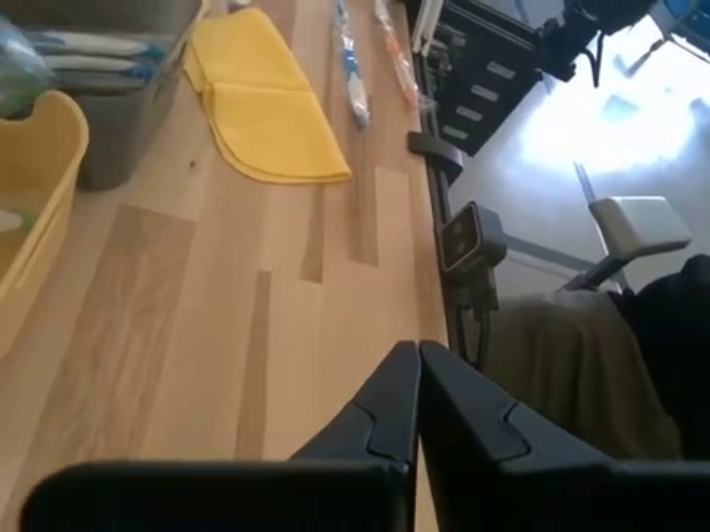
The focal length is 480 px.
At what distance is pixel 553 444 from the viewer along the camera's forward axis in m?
0.06

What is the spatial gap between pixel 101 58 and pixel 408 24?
40.8 cm

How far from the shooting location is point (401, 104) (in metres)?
0.50

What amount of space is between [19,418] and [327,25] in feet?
1.52

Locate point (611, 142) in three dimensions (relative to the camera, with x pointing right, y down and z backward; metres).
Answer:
(1.554, -0.748, -2.808)

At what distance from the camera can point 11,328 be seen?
21.1 centimetres

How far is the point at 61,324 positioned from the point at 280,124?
22.5 cm

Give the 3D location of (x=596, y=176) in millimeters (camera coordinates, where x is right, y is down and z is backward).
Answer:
(1290, -477, -2480)

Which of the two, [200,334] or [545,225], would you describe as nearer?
[200,334]

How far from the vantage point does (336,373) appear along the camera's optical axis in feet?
0.97

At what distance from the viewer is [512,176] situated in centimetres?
213.3

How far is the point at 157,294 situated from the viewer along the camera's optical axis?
0.919ft

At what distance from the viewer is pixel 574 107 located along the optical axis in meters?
2.87

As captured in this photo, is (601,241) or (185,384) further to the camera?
(601,241)

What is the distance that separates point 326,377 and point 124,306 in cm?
12.0

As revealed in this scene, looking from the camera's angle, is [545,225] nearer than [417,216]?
No

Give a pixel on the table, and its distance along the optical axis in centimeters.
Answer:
[333, 318], 31.9 centimeters

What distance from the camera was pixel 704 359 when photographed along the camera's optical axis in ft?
1.82
